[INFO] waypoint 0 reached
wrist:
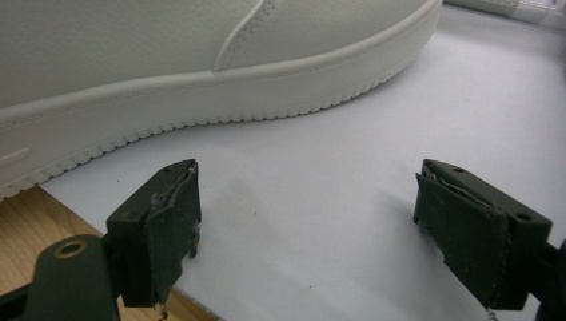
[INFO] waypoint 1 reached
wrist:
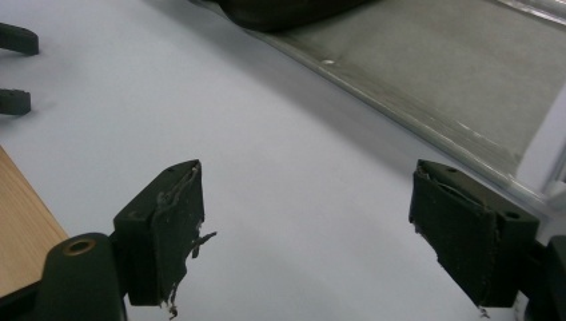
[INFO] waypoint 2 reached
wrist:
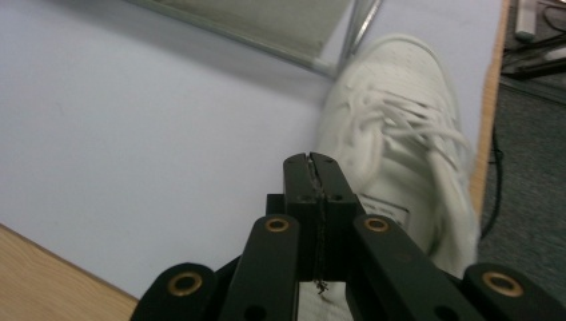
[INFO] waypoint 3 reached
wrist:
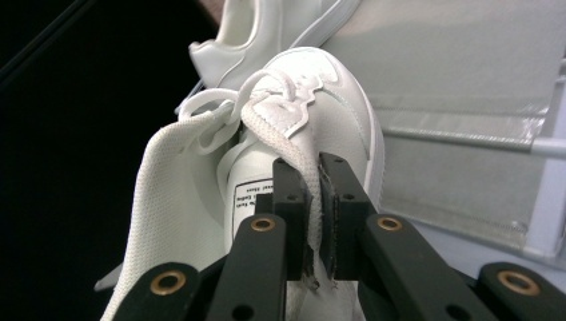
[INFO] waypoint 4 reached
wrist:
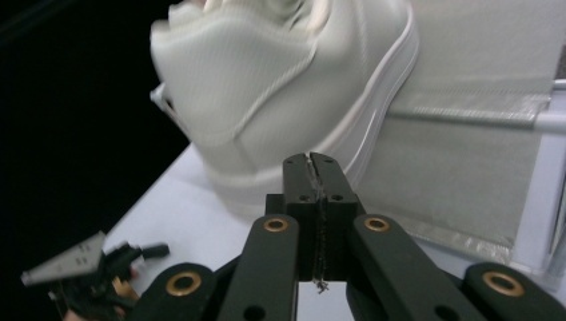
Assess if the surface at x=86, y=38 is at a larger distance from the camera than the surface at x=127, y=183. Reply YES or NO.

NO

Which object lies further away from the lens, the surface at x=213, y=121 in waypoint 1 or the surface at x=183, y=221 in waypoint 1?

surface at x=213, y=121 in waypoint 1

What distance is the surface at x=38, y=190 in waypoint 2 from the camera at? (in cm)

22.6

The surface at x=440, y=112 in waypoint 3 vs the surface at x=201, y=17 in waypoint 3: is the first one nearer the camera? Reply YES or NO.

YES

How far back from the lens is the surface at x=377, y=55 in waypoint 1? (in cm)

29.0

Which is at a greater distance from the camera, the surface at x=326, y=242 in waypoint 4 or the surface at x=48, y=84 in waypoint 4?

surface at x=48, y=84 in waypoint 4

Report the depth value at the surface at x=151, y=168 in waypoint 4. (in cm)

129.8

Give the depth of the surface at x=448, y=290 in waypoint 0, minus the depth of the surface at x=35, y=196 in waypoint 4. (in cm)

-96.0

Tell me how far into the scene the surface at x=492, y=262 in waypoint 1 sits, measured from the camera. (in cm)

6.7

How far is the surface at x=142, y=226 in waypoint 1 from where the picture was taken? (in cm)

6.4

